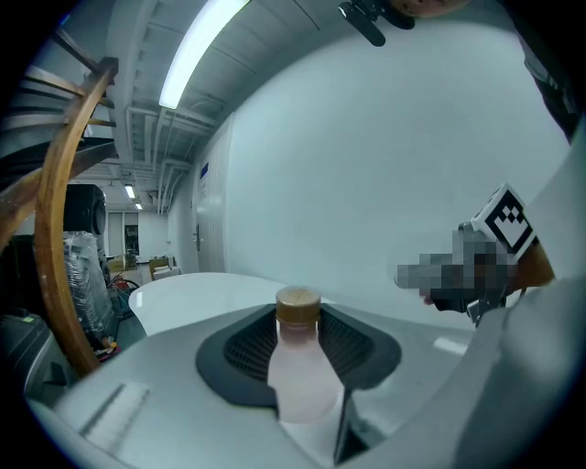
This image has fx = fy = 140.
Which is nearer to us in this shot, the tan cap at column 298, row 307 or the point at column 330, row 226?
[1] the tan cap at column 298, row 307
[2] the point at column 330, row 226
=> [1] the tan cap at column 298, row 307
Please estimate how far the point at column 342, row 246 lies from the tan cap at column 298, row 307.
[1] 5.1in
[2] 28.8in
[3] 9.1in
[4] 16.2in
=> [4] 16.2in
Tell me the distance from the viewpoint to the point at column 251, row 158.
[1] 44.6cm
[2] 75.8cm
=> [2] 75.8cm
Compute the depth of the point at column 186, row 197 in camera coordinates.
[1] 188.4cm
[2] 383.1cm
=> [1] 188.4cm
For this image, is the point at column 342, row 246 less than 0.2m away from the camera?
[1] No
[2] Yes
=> [1] No
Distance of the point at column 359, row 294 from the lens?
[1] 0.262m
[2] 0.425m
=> [2] 0.425m
